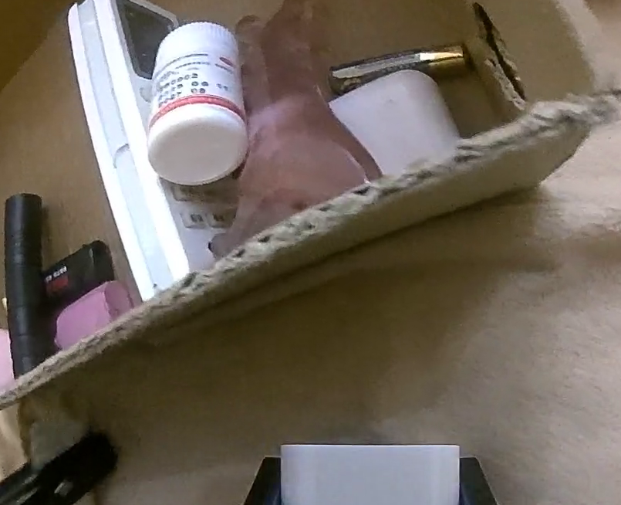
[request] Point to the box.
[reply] column 393, row 187
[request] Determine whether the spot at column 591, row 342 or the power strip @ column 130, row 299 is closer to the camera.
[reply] no power strip in view
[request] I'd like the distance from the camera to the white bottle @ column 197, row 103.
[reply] 4.4 inches
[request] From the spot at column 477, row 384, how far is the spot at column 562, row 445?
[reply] 1.1 inches
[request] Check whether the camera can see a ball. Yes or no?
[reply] no
